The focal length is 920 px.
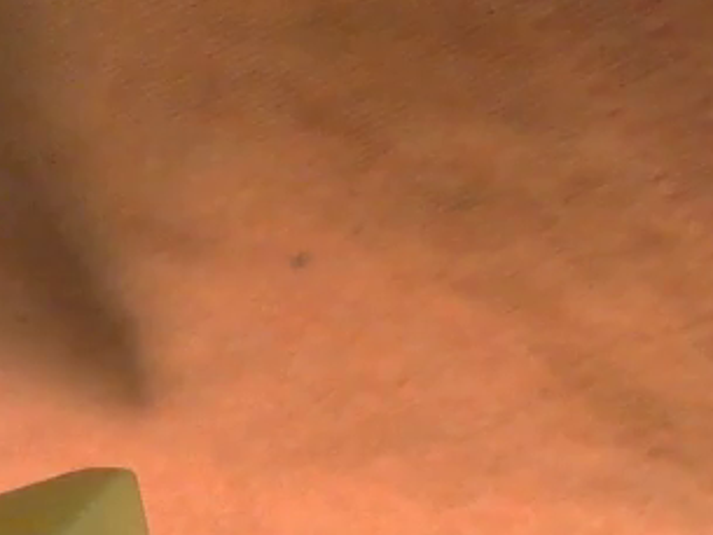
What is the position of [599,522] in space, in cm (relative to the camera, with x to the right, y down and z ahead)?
(2.7, 2.8, 10.1)

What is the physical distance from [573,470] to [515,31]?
50 millimetres

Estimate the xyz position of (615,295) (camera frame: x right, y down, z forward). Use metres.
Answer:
(0.024, 0.003, 0.082)

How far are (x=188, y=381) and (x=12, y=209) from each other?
0.97 inches

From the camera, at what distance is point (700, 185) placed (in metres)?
0.075

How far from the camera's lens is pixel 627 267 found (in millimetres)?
80

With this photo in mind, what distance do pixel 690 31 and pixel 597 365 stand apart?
34 mm

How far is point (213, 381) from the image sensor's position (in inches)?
3.84

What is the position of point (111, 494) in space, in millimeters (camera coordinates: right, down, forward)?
(-23, 21, 90)

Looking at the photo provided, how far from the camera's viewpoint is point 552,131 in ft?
0.238

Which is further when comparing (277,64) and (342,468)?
(342,468)

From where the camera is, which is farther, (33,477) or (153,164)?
(33,477)

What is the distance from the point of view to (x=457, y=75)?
0.233 ft

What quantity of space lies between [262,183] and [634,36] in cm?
3.4

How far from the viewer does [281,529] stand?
0.111 m

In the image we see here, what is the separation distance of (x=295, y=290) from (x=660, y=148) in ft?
0.118

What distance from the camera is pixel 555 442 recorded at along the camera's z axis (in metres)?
0.094

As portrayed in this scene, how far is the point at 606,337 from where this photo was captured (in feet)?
0.279

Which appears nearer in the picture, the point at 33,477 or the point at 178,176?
the point at 178,176

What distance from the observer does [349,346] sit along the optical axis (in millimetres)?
91

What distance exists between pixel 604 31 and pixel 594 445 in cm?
4.5
